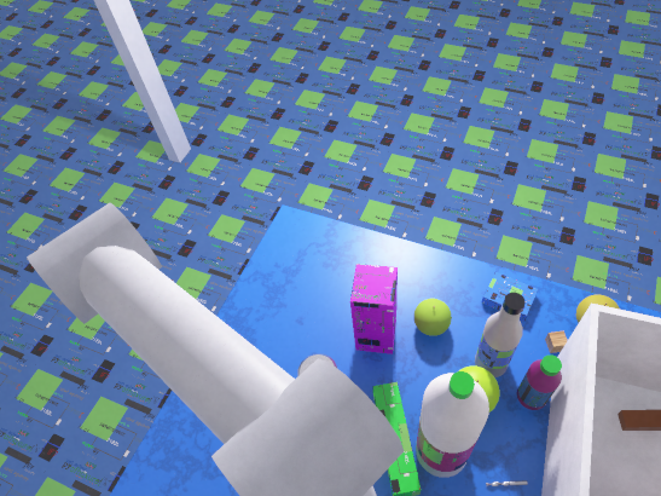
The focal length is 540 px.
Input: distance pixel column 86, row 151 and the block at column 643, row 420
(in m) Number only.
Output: 2.31
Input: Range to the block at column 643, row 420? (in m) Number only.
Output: 0.89
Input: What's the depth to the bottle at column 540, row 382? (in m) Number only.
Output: 0.85
